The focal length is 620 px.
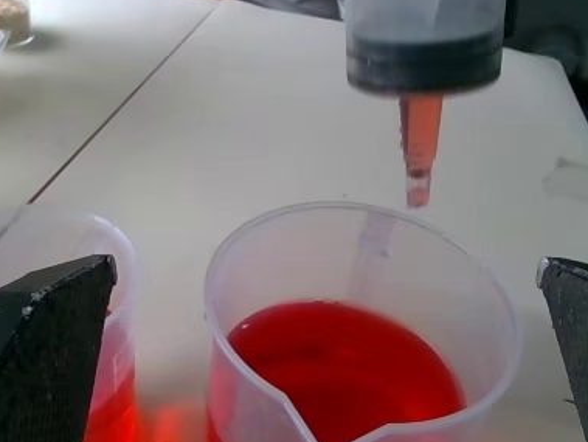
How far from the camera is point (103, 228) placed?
0.726 ft

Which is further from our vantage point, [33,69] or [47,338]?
[33,69]

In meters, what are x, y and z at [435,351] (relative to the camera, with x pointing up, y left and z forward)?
(-0.047, -0.051, 0.222)

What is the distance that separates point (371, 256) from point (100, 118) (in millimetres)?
296

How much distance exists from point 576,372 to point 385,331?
146 mm

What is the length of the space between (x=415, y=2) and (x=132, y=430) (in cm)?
19.2

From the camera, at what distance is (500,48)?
0.14 m

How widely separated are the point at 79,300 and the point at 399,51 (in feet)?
0.30

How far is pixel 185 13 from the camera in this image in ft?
2.21

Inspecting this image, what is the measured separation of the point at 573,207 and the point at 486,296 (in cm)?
27.5

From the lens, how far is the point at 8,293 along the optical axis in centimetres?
7.6

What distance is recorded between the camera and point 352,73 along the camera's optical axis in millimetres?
153

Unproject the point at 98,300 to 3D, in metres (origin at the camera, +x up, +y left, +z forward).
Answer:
(-0.012, 0.030, 0.092)

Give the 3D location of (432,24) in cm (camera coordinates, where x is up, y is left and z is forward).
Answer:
(4.3, -3.0, 13.7)

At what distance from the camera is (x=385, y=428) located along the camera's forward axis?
156 mm

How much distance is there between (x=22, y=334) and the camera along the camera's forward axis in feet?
0.22

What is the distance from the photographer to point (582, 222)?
42.5 cm

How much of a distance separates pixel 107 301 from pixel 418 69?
8.7cm

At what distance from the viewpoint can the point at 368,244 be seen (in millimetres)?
228
